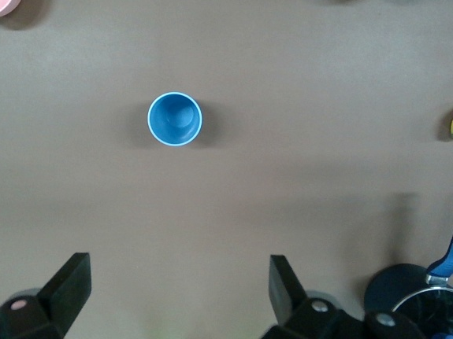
What is the depth value of the blue cup located at (x=175, y=116), in cm? Answer in JSON.
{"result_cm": 54.4}
Relative to the gripper's current aim, how far over and up or down is the blue cup located at (x=175, y=116), in cm? Answer in JSON. Count right and up as positive.
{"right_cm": -3.5, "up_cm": 7.7}
